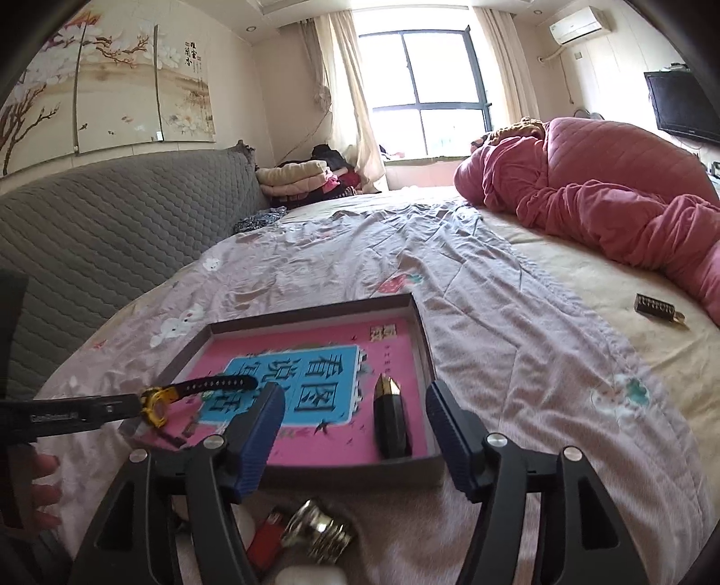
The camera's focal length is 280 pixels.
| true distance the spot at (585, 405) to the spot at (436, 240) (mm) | 492 |
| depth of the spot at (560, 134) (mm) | 549 |
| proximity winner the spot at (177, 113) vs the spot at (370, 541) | spot at (370, 541) |
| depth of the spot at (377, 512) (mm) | 141 |
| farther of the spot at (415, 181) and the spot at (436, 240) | spot at (415, 181) |
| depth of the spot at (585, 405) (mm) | 163 |
